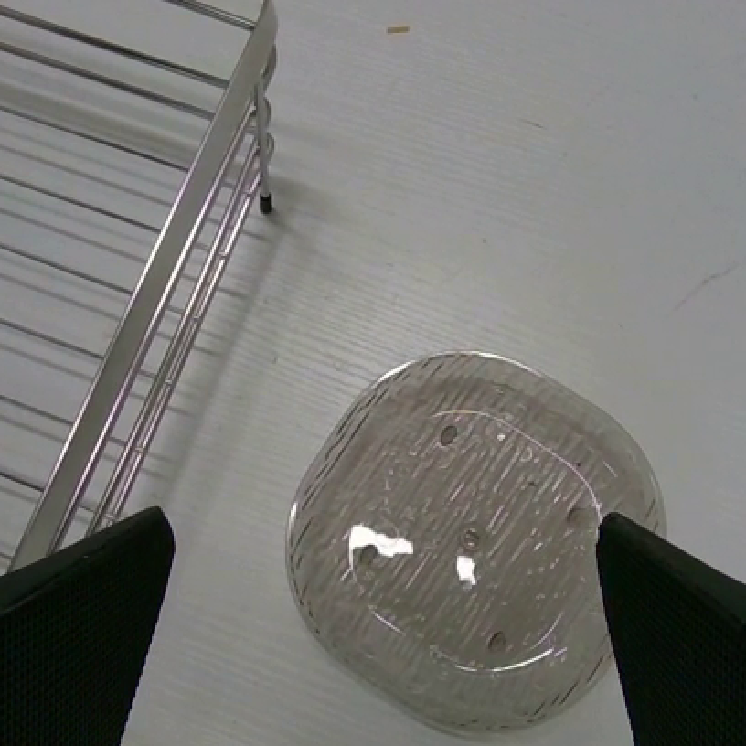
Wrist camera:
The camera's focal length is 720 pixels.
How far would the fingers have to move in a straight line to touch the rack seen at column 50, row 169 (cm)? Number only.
29.8
